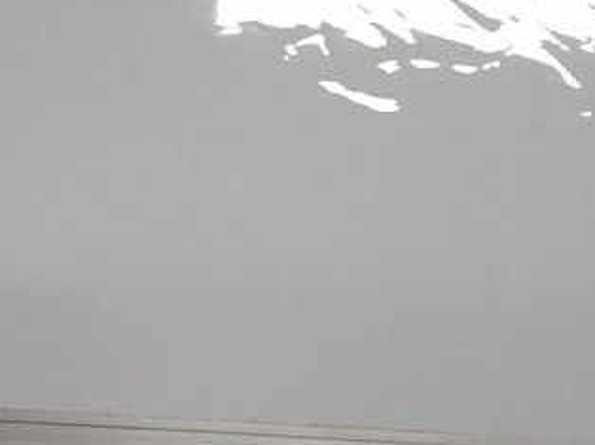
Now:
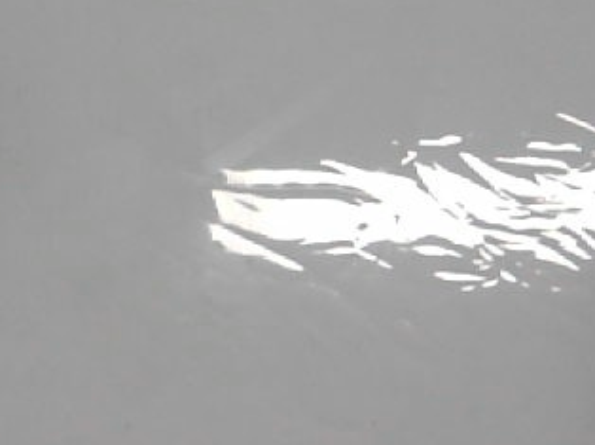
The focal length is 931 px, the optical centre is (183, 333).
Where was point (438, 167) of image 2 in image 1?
out of view
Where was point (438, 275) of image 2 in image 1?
out of view
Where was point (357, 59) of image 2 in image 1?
out of view
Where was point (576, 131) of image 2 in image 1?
out of view
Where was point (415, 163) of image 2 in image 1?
out of view
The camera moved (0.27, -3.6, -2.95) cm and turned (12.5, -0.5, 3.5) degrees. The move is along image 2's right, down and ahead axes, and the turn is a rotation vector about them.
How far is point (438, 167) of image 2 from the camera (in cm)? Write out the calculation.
Same point in image 1: out of view, so can't triangulate
Depth by eye ≈ 27.3 cm
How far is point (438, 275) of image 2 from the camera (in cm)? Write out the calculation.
Same point in image 1: out of view, so can't triangulate
Depth by eye ≈ 26.3 cm
